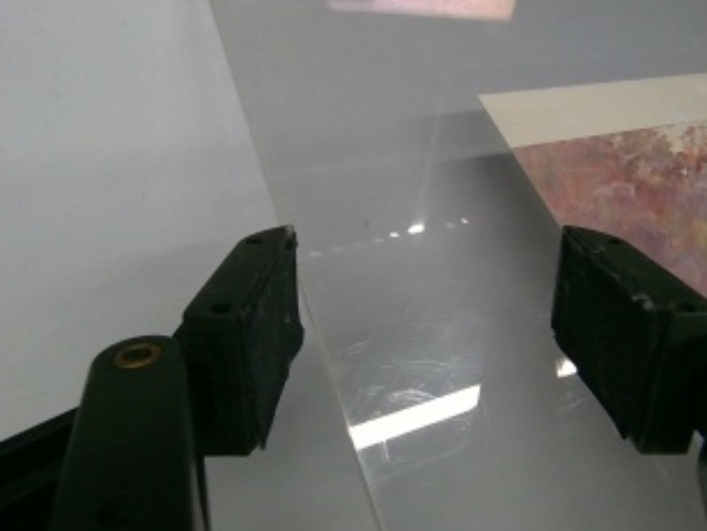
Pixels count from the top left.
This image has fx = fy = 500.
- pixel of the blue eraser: No blue eraser in view.
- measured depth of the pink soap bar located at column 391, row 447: No pink soap bar in view.
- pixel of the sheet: column 402, row 162
